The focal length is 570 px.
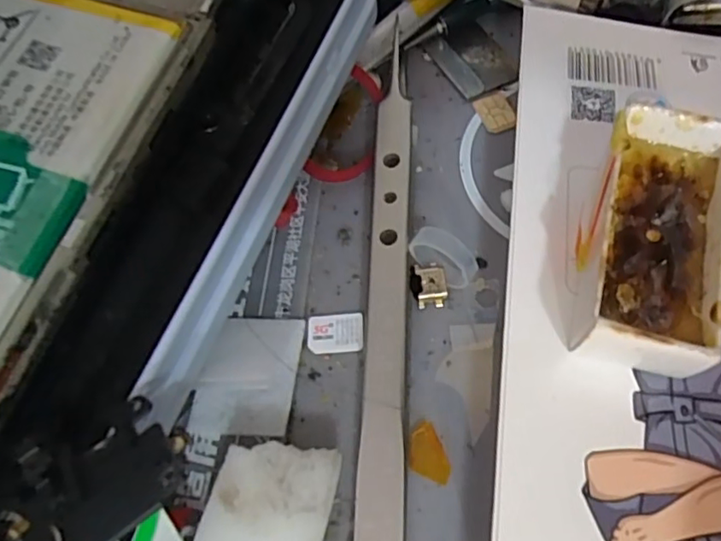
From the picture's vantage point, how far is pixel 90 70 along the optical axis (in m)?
0.11

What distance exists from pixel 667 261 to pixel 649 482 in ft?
0.13

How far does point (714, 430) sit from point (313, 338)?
8.2cm

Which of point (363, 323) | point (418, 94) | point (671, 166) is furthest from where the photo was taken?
point (418, 94)

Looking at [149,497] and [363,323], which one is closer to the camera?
[149,497]

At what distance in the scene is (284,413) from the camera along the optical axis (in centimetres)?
12.0

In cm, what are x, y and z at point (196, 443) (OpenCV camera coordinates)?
(-3.3, 3.6, 12.2)

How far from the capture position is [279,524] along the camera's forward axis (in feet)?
0.33

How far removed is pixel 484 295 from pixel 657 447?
48mm

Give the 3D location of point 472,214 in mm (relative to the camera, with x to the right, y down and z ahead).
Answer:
(28, -14, 138)

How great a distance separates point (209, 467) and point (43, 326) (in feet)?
0.14

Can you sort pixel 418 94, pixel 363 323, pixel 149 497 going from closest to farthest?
1. pixel 149 497
2. pixel 363 323
3. pixel 418 94

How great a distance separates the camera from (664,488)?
0.296 feet

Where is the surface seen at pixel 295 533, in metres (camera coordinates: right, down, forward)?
(-0.011, 0.045, 0.099)

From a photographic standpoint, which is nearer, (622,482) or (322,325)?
(622,482)

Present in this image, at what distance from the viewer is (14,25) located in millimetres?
118

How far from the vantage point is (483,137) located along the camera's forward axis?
149 millimetres

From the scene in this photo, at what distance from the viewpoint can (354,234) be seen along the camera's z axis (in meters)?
0.14

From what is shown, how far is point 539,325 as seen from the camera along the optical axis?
0.346 ft

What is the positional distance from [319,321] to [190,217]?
3.6 cm

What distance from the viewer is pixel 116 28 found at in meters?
0.12

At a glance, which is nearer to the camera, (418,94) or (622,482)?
(622,482)
